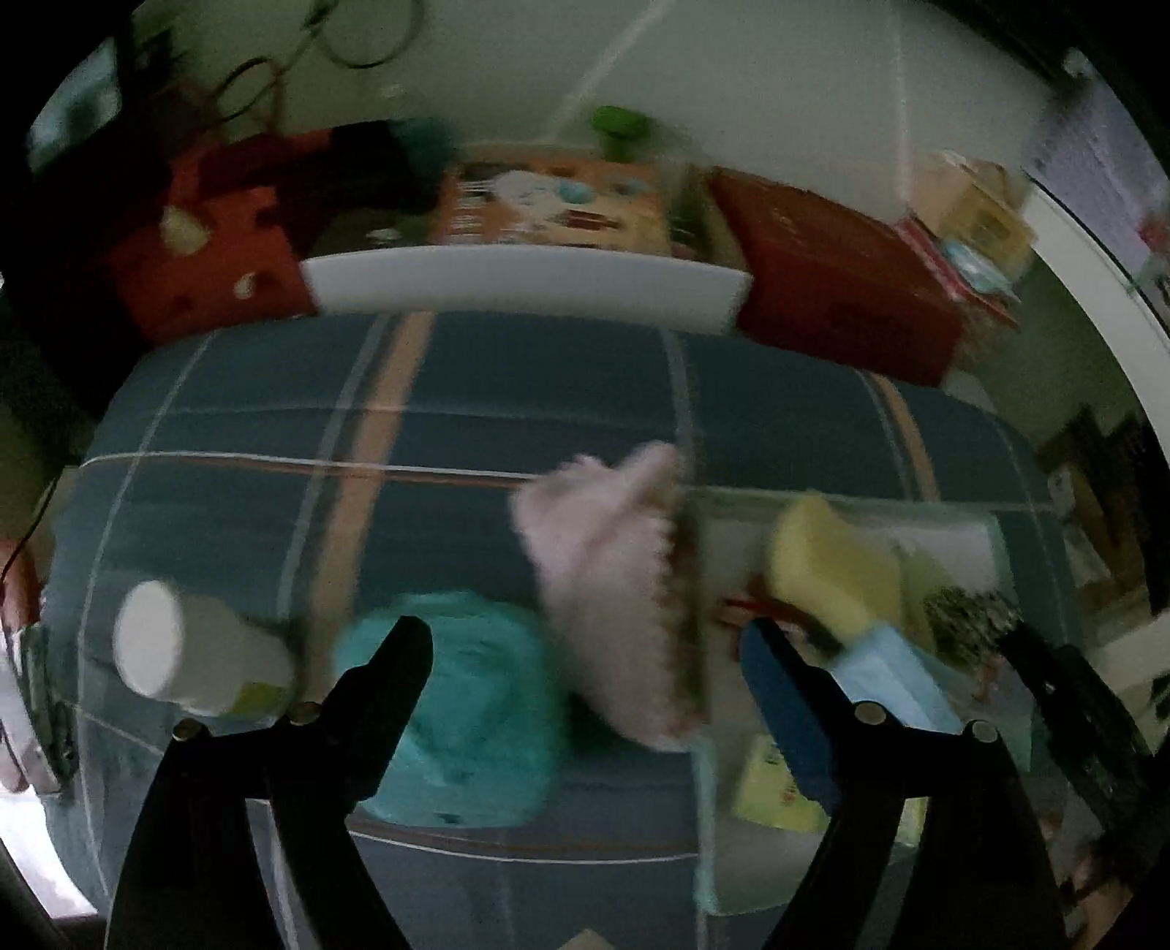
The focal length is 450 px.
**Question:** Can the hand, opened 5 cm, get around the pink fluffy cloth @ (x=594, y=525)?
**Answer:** No

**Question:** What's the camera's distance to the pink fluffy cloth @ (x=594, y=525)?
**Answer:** It's about 0.207 m away.

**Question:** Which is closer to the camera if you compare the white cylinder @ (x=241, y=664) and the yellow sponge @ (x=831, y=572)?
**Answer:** The white cylinder is closest.

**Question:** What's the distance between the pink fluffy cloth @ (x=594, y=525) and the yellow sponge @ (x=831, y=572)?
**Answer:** Looks like 0.120 m.

